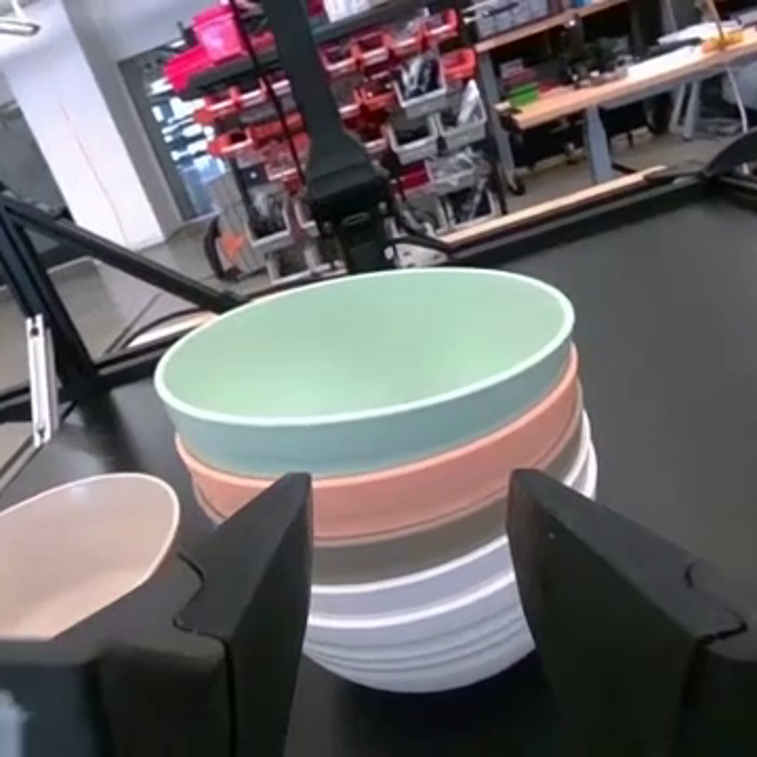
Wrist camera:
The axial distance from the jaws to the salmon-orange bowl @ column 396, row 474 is 0.083m.
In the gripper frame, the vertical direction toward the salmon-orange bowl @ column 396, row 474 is down.
